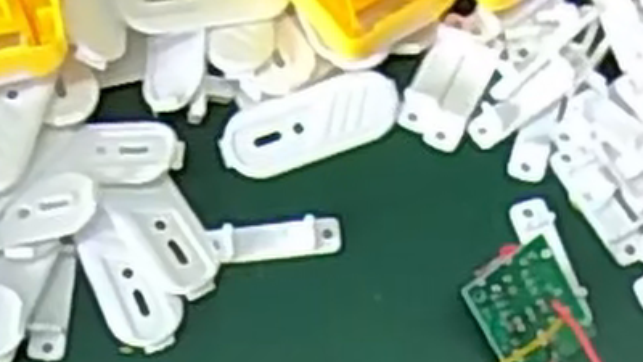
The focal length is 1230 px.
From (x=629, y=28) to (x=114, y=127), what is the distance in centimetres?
14.2

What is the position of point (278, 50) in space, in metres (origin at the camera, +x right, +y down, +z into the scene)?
(-0.012, -0.036, 0.341)

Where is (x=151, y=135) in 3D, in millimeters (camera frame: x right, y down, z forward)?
(-46, -12, 331)

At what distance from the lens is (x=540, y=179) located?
13.21 inches

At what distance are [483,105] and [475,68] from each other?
0.012 m

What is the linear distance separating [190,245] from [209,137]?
0.102 feet

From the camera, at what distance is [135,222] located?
32.7 centimetres

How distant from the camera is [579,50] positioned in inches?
13.24

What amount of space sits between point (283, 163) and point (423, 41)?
52 mm

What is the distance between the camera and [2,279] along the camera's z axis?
32.4 centimetres

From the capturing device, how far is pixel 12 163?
32.4cm

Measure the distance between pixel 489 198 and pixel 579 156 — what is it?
1.05 inches

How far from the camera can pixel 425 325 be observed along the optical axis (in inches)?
12.78

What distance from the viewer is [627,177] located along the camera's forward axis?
1.081ft

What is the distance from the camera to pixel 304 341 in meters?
0.324

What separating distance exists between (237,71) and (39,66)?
53mm

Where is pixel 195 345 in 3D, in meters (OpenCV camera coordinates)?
(-0.034, 0.043, 0.323)

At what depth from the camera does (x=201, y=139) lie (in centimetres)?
33.7
